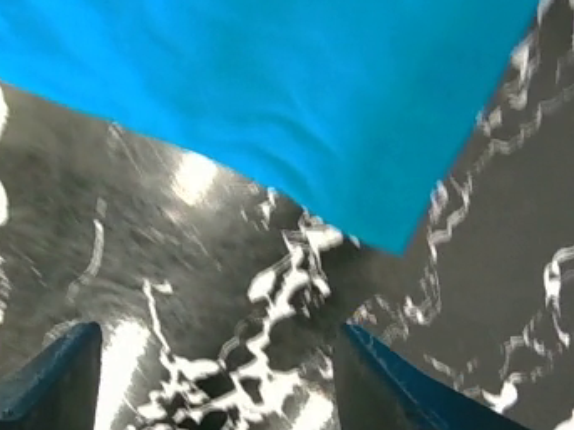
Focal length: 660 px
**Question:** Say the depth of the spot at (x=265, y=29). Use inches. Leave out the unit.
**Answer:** 8.4

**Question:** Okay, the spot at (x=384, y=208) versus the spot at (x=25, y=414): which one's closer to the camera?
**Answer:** spot at (x=25, y=414)

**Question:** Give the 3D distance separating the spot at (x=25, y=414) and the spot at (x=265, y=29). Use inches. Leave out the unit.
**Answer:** 6.1

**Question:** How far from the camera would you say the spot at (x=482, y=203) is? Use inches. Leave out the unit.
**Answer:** 9.5

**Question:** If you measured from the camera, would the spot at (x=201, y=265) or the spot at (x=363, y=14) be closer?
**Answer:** spot at (x=363, y=14)

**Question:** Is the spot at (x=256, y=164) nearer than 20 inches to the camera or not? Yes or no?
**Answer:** Yes

